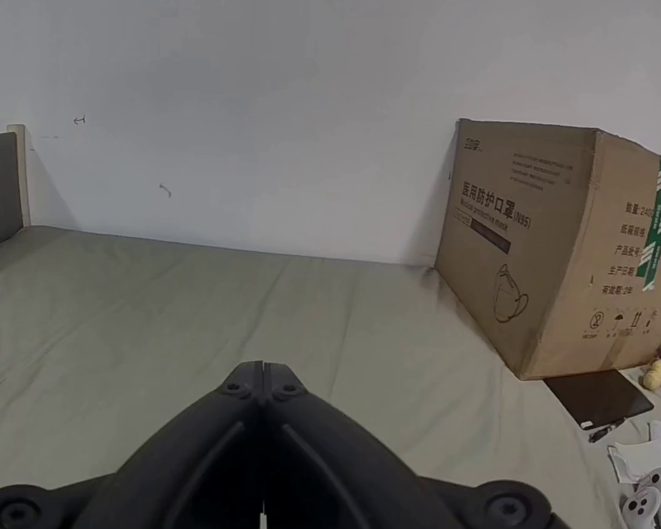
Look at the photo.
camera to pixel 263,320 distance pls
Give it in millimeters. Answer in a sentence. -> Pixel 263,320 sits about 747 mm away.
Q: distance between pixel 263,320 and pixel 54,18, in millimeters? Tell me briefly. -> Somewhere around 1238 mm.
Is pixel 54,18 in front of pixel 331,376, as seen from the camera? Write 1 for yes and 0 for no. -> 0
